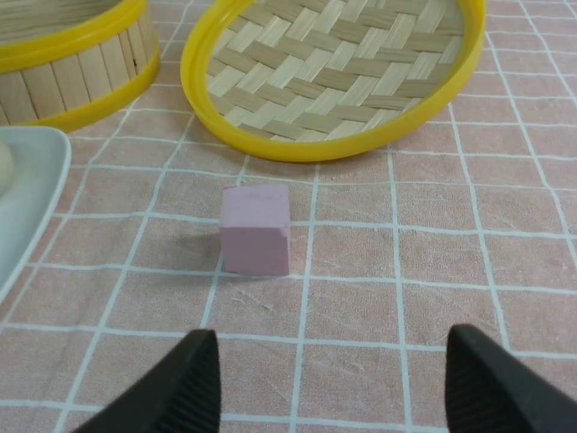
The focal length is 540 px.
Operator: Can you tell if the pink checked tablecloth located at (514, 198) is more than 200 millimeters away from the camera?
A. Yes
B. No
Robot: A
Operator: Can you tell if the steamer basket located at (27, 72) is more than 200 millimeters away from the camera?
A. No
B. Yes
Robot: B
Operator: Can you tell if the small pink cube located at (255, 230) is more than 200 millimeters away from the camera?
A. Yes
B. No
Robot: A
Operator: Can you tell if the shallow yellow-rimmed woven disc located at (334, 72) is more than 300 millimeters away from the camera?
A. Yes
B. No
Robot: A
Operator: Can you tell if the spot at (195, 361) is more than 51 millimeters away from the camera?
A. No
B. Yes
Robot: B
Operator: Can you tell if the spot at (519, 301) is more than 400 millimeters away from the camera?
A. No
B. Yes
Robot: A
